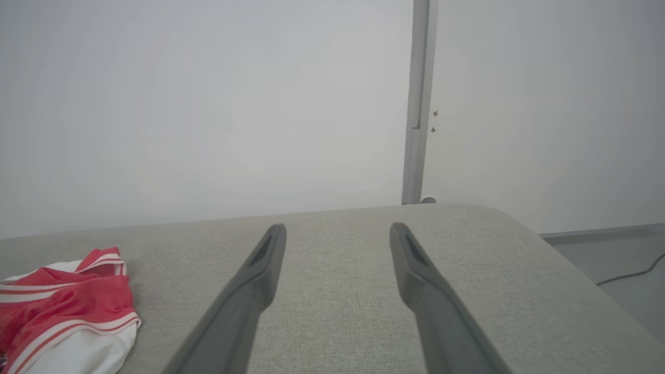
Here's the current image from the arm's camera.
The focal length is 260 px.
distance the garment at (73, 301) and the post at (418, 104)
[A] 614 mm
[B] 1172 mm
A
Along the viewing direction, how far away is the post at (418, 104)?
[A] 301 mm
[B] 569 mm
B
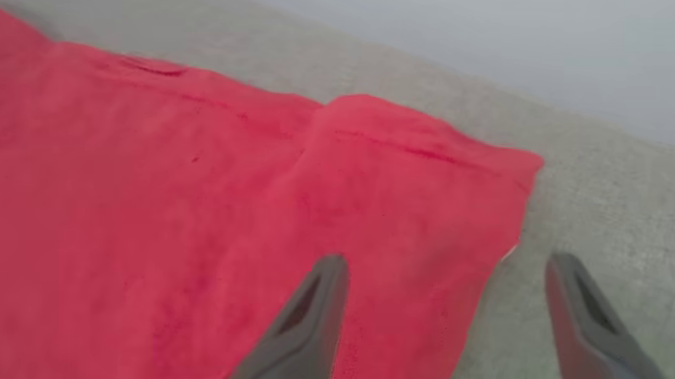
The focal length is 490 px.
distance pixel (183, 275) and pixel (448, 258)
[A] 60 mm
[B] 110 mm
B
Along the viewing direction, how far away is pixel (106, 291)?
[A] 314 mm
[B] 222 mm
B
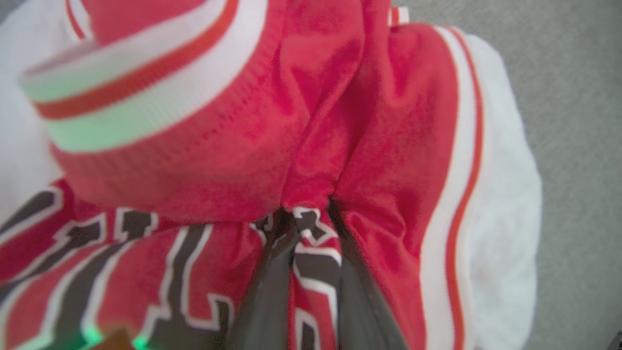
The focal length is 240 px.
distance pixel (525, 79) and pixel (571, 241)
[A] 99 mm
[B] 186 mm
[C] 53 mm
A
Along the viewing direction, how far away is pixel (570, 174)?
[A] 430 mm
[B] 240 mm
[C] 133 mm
C
